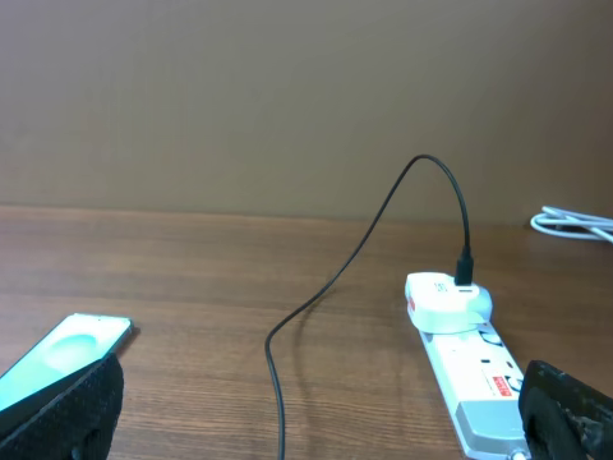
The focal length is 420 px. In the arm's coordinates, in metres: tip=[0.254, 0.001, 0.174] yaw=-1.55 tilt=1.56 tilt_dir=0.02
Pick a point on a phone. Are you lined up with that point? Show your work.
Phone: pixel (88, 334)
Spot straight below the gripper: below the image
Gap right in the image ≈ -0.205 m
Gap up in the image ≈ 0.224 m
Image right, in the arm's axes = (cos(yaw), sin(yaw)) = (cos(-1.55), sin(-1.55)) = (0.021, -1.000)
Image up, in the arm's axes = (-sin(yaw), cos(yaw)) = (1.000, 0.021)
Move = gap right × image right + gap up × image up = -0.205 × (0.021, -1.000) + 0.224 × (1.000, 0.021) = (0.220, 0.210) m
Goal = tip + move = (0.254, 0.001) + (0.220, 0.210) = (0.474, 0.211) m
Length of the move = √(0.220² + 0.210²) = 0.304 m
Lined up (within 0.02 m)? 0.304 ≥ 0.02, so no
